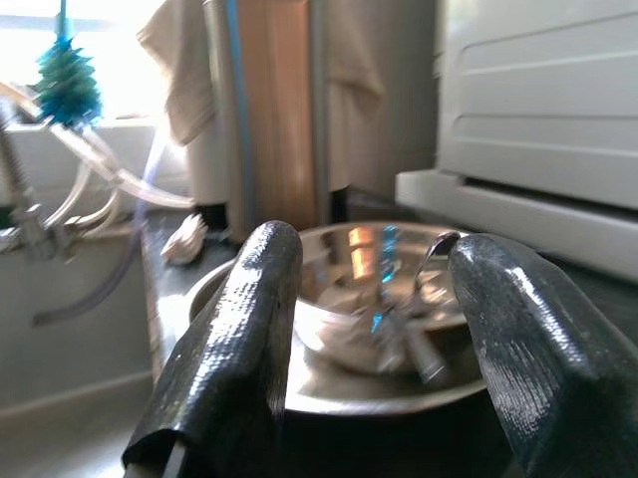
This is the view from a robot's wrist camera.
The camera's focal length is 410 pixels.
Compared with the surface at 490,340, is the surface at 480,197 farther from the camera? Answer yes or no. yes
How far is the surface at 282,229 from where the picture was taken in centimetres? about 9.3cm
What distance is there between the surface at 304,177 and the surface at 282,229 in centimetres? about 33.0cm
